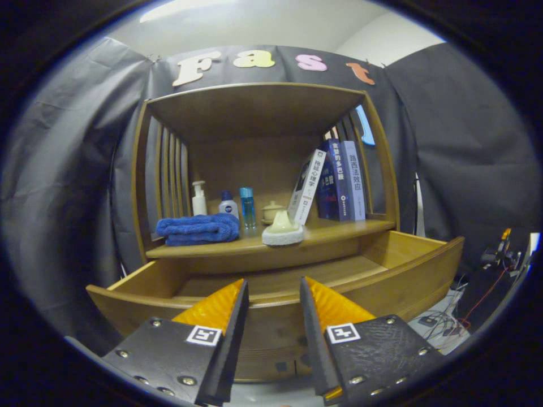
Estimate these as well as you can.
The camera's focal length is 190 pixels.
| the small blue-capped bottle at (228, 204) distance to camera | 59.0 centimetres |
| Distance (the white pump bottle at (199, 198), the folded blue towel at (199, 228)) | 24.3 centimetres |
| distant one of pixel (317, 231), the pale brush at (283, 230) | pixel (317, 231) |
| pixel (254, 139) depth value | 68.0 centimetres |
| closer: pixel (217, 266) or the white pump bottle at (199, 198) | pixel (217, 266) |
| sensor-to-countertop at (339, 231) distance | 36.1 centimetres |
| camera-to-pixel (420, 167) distance | 84.4 centimetres |
